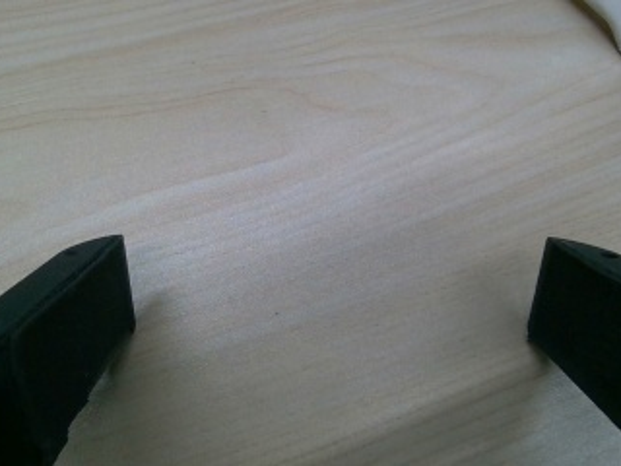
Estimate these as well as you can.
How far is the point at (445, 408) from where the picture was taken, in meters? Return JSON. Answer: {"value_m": 0.092}
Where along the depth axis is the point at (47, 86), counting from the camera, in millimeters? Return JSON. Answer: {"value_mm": 129}
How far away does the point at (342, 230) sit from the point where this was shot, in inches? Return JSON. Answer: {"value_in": 4.3}
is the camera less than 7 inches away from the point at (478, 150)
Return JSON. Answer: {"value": true}
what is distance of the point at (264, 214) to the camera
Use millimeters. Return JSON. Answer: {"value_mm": 112}
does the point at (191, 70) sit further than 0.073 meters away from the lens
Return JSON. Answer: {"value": true}
